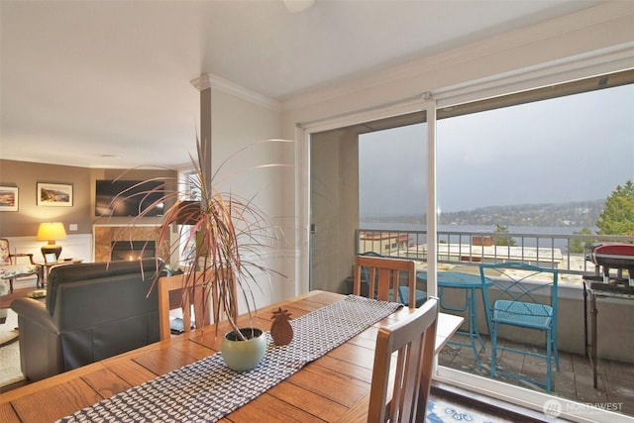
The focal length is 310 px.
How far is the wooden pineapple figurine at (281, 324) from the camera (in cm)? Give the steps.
Edges: (278, 307), (284, 345)
Actual size ≈ 15.4 cm
Apparent size = √((284 − 278)² + (345 − 307)²) = 38 px
Depth = focal length × actual size ÷ apparent size = 310 × 15.4 ÷ 38 = 125.6 cm
